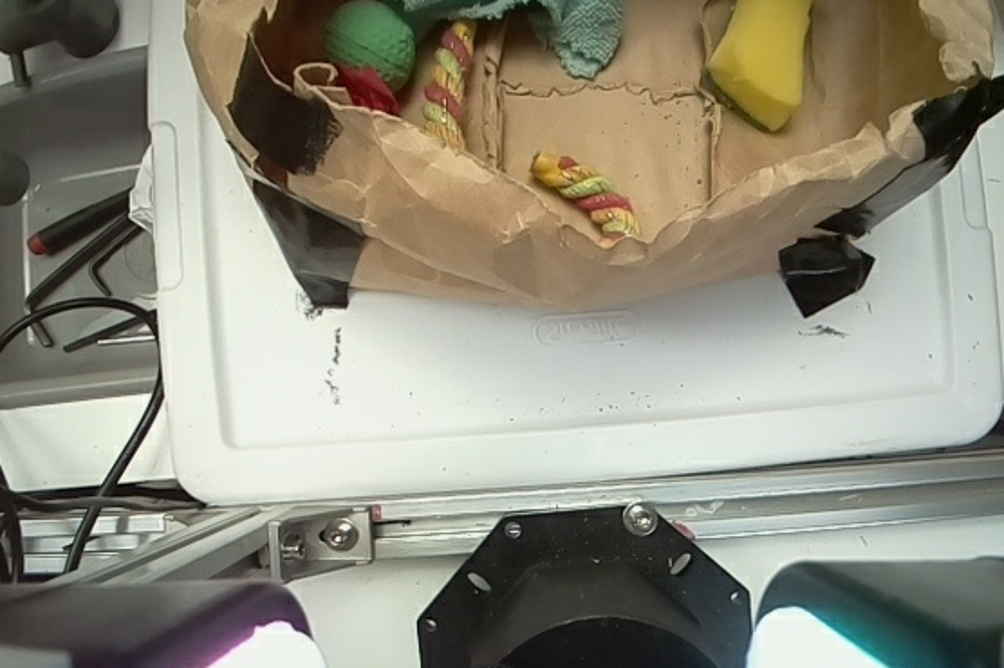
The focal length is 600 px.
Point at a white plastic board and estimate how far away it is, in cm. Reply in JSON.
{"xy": [582, 385], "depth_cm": 29.4}
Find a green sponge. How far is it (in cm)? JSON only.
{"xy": [762, 46], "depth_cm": 25.9}
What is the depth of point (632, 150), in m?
0.295
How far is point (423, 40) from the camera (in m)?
0.280
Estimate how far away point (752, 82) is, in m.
0.262
